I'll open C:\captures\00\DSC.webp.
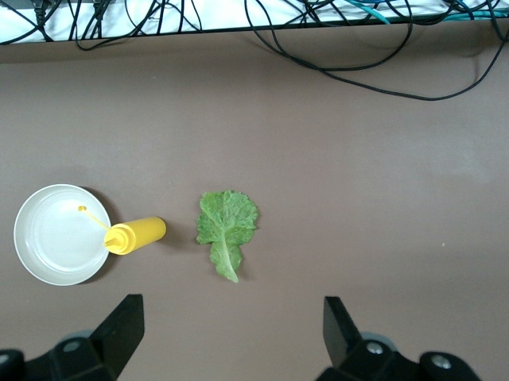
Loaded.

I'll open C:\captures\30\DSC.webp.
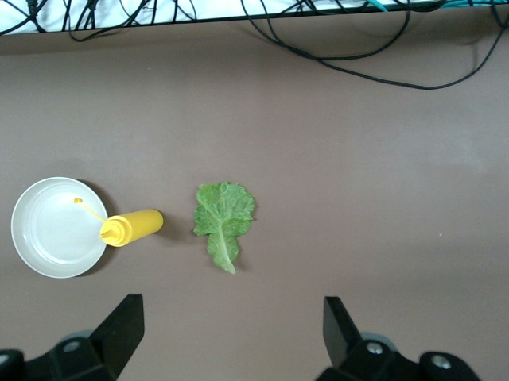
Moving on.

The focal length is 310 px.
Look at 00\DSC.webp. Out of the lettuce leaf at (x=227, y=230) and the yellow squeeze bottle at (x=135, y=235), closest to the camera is the yellow squeeze bottle.
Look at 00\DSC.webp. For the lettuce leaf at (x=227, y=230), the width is 103 mm.
